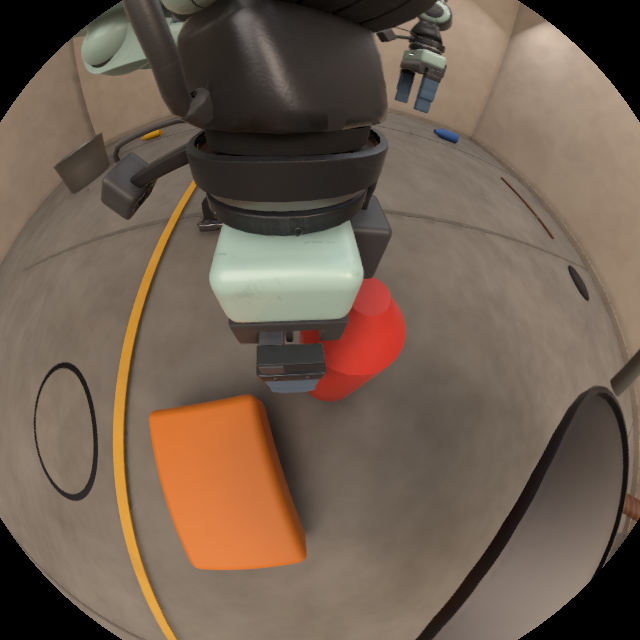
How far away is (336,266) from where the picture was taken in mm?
65

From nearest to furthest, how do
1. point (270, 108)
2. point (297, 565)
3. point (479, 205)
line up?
1. point (270, 108)
2. point (297, 565)
3. point (479, 205)

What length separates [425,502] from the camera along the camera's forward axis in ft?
0.802

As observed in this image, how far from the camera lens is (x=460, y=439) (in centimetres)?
29.4

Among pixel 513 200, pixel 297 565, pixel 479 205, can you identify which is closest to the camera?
pixel 297 565

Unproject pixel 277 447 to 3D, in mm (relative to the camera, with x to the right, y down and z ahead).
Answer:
(-59, 177, 277)

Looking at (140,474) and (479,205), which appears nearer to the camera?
(140,474)

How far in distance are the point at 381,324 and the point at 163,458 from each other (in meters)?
0.274

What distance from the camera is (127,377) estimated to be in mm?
281

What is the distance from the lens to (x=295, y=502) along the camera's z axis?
241 millimetres

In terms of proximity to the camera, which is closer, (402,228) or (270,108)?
(270,108)

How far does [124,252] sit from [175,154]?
0.579 m

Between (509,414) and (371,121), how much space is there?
0.515m

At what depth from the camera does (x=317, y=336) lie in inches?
6.45

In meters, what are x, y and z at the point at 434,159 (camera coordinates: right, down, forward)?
(0.583, -0.817, 0.847)

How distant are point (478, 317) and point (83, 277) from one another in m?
0.997

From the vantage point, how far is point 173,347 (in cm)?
32.5

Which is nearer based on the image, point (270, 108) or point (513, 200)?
point (270, 108)

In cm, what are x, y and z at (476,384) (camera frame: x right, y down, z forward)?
(29.1, 12.0, 34.0)

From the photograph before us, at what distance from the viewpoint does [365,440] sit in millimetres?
291

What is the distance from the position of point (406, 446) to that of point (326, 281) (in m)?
0.327

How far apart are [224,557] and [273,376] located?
25.9cm

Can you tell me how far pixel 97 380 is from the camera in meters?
0.272
